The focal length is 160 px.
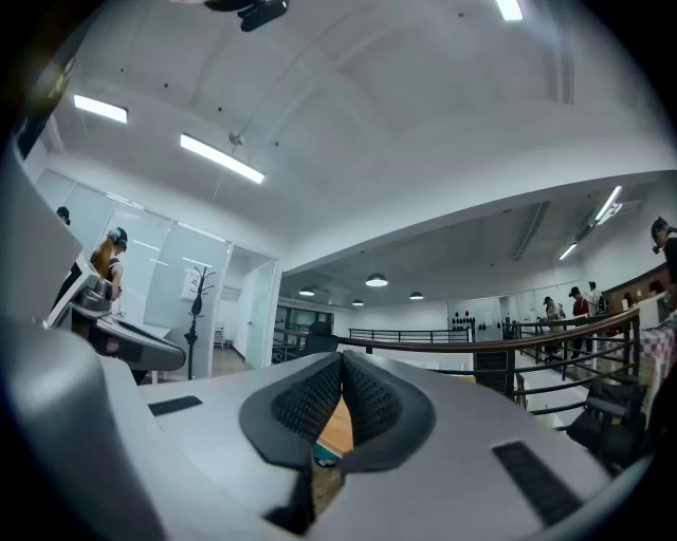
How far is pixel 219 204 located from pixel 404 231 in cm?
354.1

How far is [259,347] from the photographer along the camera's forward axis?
307.6 cm

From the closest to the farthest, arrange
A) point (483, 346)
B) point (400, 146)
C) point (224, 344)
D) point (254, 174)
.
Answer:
1. point (483, 346)
2. point (254, 174)
3. point (400, 146)
4. point (224, 344)

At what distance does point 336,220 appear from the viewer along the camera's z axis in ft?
9.120

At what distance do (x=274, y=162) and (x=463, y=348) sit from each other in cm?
406.3

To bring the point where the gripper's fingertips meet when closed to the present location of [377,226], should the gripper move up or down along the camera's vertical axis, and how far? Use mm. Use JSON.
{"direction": "up", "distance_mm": 688}

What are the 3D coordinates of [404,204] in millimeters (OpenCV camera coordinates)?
(793, -885, 1893)

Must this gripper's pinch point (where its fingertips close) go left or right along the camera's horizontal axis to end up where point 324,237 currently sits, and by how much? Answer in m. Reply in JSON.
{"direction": "left", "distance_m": 0.331}

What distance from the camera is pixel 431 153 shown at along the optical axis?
5.830 ft

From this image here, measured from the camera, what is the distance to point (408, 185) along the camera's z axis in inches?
75.77

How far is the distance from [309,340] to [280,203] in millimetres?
3280

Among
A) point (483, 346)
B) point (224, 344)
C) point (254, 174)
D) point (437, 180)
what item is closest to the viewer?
point (483, 346)

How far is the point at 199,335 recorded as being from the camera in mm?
2129

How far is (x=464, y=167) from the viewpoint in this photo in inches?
55.74

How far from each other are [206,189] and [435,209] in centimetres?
405.6

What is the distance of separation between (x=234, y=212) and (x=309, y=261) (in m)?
1.995

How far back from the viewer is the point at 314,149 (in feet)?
8.277

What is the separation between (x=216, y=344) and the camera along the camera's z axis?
4.761 m

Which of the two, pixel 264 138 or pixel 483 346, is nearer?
pixel 483 346

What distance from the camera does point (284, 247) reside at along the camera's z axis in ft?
12.141

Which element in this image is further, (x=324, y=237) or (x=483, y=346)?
(x=324, y=237)

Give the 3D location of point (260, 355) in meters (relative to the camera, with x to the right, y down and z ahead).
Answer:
(-1.725, 1.733, 2.964)

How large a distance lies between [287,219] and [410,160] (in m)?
3.094

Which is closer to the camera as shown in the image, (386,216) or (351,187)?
(386,216)

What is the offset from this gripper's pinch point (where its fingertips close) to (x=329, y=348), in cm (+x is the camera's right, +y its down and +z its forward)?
(-14.9, 83.6, 170.1)

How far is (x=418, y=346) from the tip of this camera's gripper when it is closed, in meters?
1.595

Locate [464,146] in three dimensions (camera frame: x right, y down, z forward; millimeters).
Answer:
(1567, -1635, 1434)
